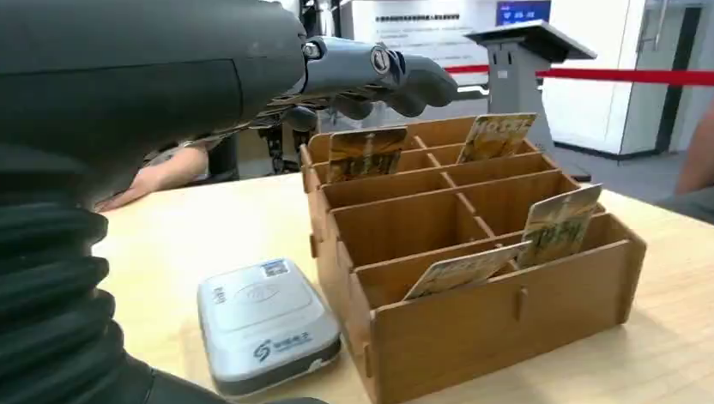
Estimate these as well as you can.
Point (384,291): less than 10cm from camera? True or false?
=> False
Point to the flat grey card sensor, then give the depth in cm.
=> (263,327), 24.9cm
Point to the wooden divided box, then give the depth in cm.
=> (506,297), 21.7cm
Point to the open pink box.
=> Open pink box not found
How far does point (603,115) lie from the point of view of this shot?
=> Around 250.7cm
